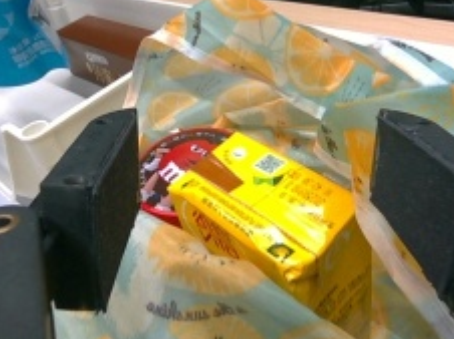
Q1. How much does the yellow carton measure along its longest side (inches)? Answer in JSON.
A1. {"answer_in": 3.1}

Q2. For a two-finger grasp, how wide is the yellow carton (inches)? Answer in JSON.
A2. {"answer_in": 1.5}

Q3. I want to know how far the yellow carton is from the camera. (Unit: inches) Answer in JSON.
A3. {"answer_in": 5.7}

